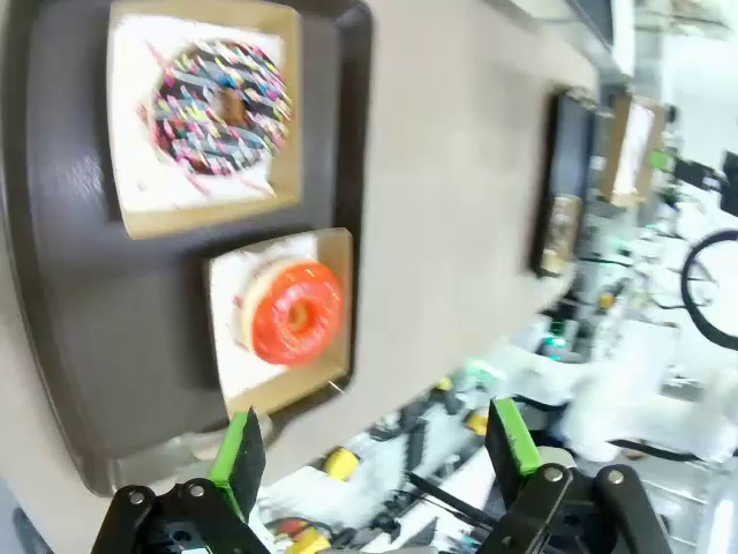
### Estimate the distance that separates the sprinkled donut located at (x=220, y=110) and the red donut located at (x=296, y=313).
Approx. 172 millimetres.

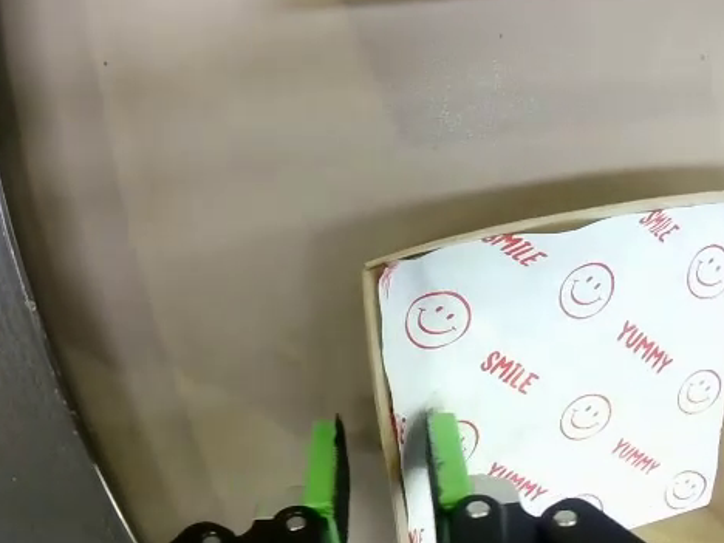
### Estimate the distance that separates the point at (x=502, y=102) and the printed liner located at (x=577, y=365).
Approx. 81 millimetres.

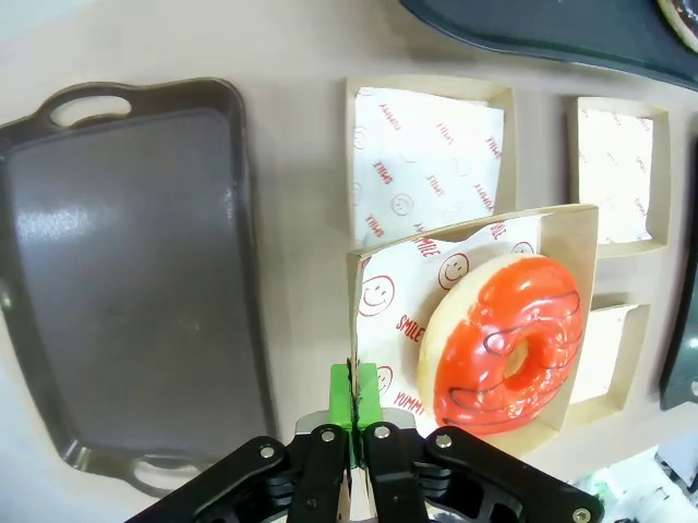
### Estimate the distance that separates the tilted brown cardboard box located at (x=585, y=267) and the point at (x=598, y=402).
Approx. 337 millimetres.

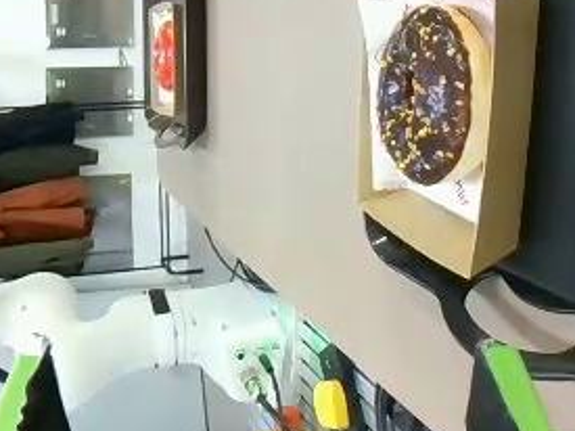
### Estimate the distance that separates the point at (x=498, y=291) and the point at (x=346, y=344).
Approx. 227 millimetres.

